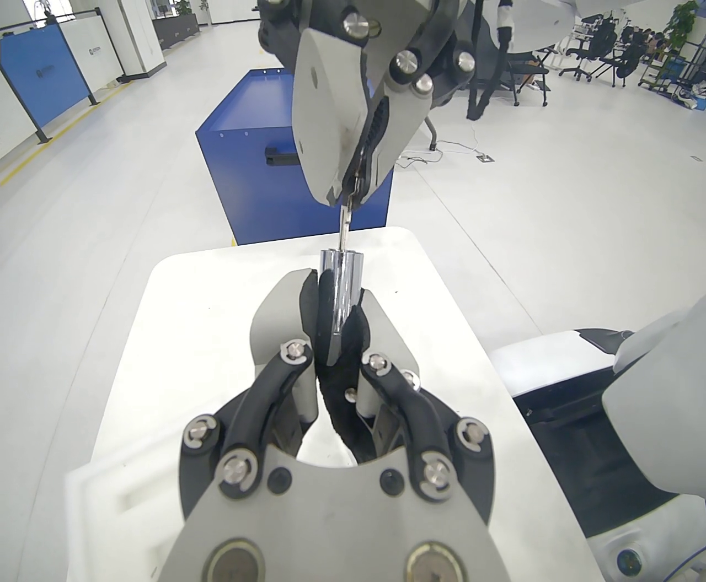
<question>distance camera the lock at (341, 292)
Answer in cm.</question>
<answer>Approximately 11.2 centimeters.</answer>
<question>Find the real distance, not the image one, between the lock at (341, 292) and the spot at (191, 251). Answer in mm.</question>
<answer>Approximately 1663 millimeters.</answer>
